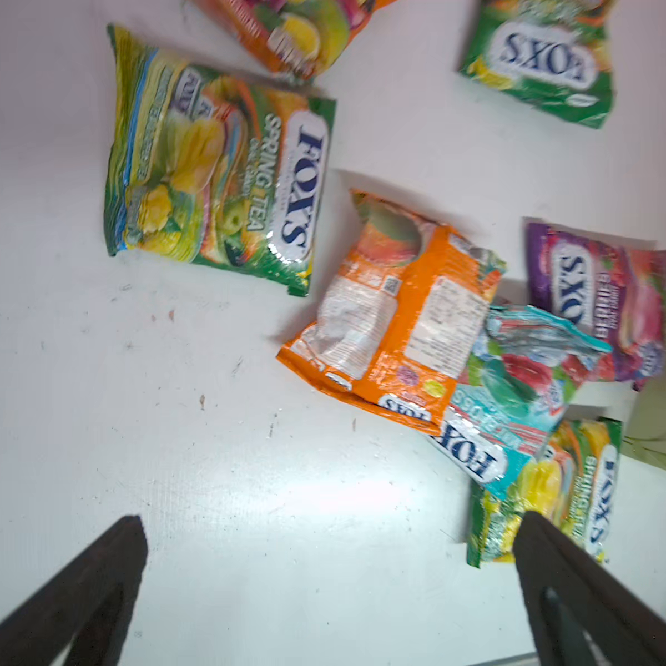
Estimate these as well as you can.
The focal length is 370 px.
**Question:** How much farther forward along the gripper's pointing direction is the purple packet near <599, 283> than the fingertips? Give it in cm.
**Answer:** 24.4 centimetres

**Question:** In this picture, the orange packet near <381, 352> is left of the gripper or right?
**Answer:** Right

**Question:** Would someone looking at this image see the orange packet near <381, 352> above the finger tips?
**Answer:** Yes

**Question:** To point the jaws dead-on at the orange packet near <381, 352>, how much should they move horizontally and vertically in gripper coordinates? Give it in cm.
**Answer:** 4.4 centimetres to the right, then 4.7 centimetres down

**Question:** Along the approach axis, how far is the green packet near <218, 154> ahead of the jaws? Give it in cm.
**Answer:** 20.1 centimetres

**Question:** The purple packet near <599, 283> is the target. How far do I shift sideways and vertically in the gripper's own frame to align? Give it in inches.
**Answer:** 9.7 inches to the right, then 1.1 inches down

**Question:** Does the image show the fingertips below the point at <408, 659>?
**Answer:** No

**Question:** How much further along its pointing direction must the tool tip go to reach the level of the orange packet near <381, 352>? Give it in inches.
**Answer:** 6.7 inches

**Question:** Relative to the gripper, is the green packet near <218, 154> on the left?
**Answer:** Yes

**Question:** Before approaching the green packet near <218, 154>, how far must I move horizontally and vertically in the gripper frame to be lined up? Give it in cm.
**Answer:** 6.5 centimetres to the left, then 7.3 centimetres up

